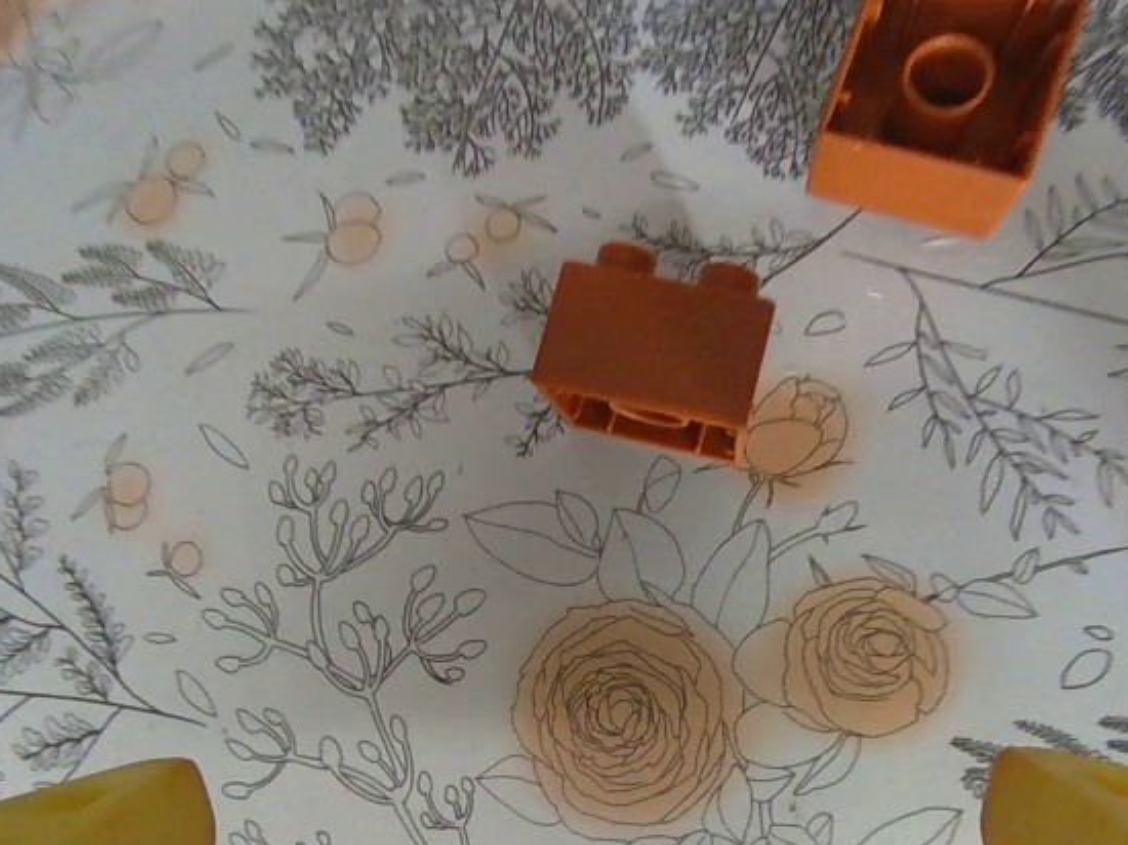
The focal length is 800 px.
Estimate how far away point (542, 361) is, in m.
0.116
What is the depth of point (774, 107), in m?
0.147
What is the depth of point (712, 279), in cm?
11.6
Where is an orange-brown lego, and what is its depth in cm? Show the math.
Position in the image: (940, 111)
Endpoints: (842, 64), (1046, 127)
Span in the image = √((1046 − 842)² + (127 − 64)²) = 214 px
True span ≈ 3.2 cm
Depth = focal length × true span ÷ span in the image = 800 × 3.2 ÷ 214 = 12.0 cm
